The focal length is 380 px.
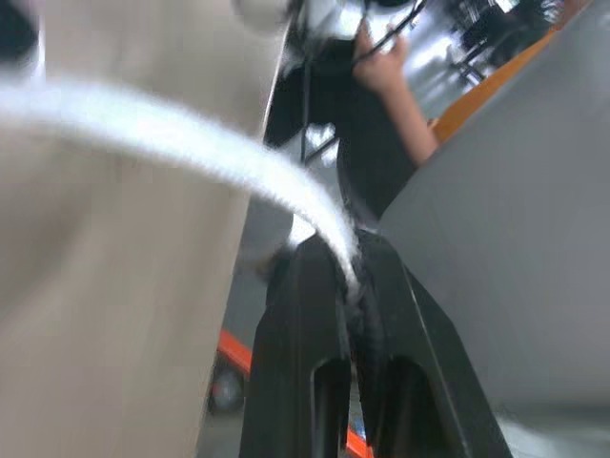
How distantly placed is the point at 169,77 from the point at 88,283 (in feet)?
0.482

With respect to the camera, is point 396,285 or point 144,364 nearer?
point 396,285

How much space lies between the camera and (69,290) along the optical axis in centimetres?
15.5

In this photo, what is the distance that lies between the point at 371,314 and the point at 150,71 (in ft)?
0.766

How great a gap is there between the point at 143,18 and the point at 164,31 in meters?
0.015

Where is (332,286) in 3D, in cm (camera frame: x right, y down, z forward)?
(0.4, 1.1, 6.7)

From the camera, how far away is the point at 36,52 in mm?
185

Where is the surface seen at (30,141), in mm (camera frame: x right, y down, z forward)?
(-129, -40, 172)

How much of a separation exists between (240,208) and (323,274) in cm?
17.4

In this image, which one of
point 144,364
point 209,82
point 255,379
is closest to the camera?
point 255,379

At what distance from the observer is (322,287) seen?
0.066m

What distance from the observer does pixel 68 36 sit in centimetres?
20.7

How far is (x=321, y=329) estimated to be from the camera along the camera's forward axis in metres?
0.061

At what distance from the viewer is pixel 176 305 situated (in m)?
0.182

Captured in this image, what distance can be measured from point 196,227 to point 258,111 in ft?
0.401

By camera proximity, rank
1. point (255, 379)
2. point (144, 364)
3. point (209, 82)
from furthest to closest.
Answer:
point (209, 82) > point (144, 364) > point (255, 379)

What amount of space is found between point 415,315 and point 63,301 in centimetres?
14.9

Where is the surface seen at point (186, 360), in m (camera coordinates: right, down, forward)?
(-0.057, 0.062, 0.174)

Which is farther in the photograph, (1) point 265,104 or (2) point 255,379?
(1) point 265,104

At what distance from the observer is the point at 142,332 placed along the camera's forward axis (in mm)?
167

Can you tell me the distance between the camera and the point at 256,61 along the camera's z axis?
12.43 inches

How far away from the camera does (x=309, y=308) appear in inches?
2.50

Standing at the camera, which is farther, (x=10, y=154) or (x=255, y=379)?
(x=10, y=154)
